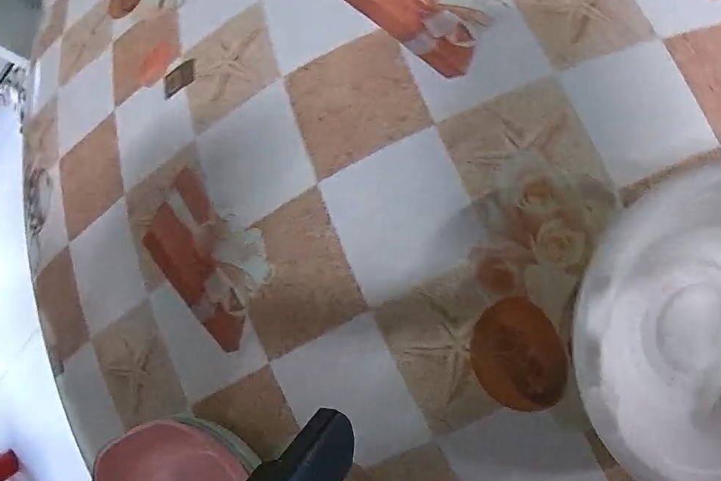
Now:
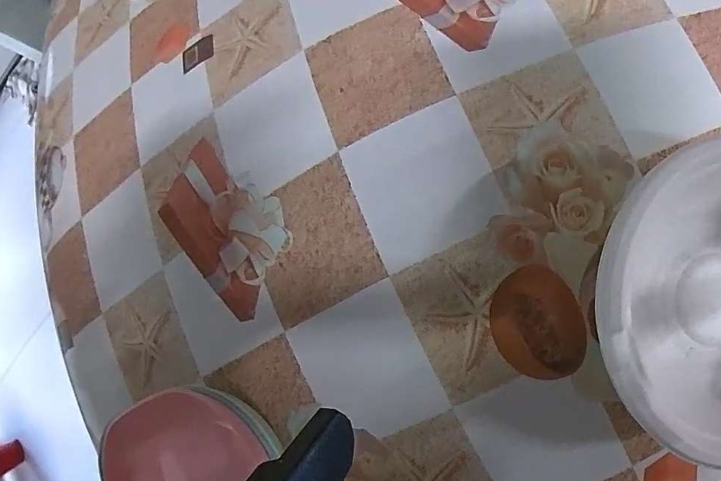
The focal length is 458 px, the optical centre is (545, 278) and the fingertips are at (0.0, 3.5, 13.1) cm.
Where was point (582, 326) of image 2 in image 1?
[562, 358]
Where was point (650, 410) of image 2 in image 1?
[628, 446]
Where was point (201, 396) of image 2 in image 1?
[189, 429]
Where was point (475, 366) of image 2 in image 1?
[456, 398]
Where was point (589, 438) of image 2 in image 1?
[571, 467]
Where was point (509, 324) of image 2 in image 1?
[490, 356]
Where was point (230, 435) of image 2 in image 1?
[218, 465]
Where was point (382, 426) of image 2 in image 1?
[367, 455]
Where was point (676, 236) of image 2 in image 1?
[659, 268]
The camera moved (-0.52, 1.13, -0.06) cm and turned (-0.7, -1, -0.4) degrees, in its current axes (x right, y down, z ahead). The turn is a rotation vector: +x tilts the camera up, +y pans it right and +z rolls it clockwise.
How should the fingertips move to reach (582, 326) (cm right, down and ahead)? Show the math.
In image 1: (562, 358)
Lens distortion: small
Corrected for the turn = (562, 358) rotated by (0.7, 1, 0.4) degrees = (569, 352)
Shift in y = 352 - 326 = 26 px
Pixels from centre = 352 - 278 = 74 px
Depth = (focal length * move down - pixels from centre * move ahead) / shift = (458 * 1.13 - 74 * (-0.06)) / 26 = (517.54 - (-4.44)) / 26 = 521.98 / 26 = 20.1 cm
Right of the camera = (x - centre x) * depth / focal length = (582 - 545) * 20.1 / 458 = 1.6 cm
Down from the camera = (y - centre y) * depth / focal length = (326 - 278) * 20.1 / 458 = 2.1 cm
From the fingertips = (right, down, depth) - fingertips = (1.6, 2.1, 20.1) - (0.0, 3.5, 13.1) = (1.6, -1.4, 7.0) cm
Would the fingertips close on that exact spot? no
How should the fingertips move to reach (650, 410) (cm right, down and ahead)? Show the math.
In image 1: (628, 446)
Lens distortion: too large to triangulate
Estimated depth ≈ 14.8 cm
Right of the camera ≈ 3.6 cm
Down from the camera ≈ 4.5 cm
From the fingertips = (right, down, depth) - fingertips = (3.6, 4.5, 14.8) - (0.0, 3.5, 13.1) = (3.6, 1.0, 1.7) cm
Would the fingertips close on that exact spot? maybe
